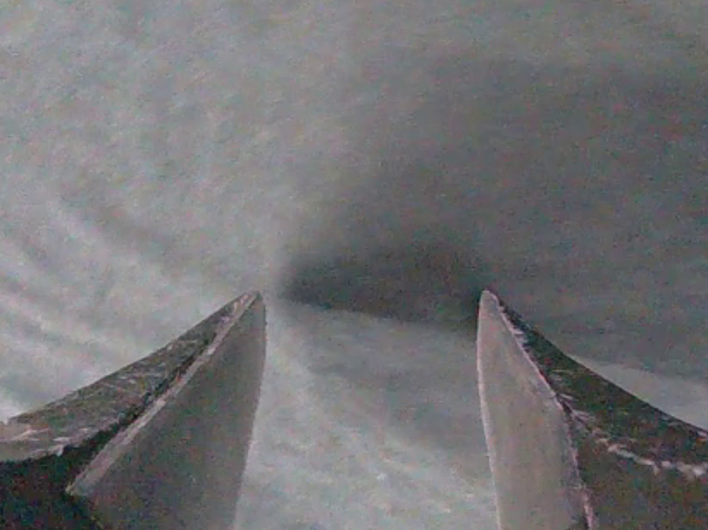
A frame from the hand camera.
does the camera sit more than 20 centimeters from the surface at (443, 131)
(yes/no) No
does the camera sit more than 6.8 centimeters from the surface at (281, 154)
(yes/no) Yes
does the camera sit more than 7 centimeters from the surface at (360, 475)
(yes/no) Yes
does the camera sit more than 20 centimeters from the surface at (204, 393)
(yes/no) No
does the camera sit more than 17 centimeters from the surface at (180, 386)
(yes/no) No
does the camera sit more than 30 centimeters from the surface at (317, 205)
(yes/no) No
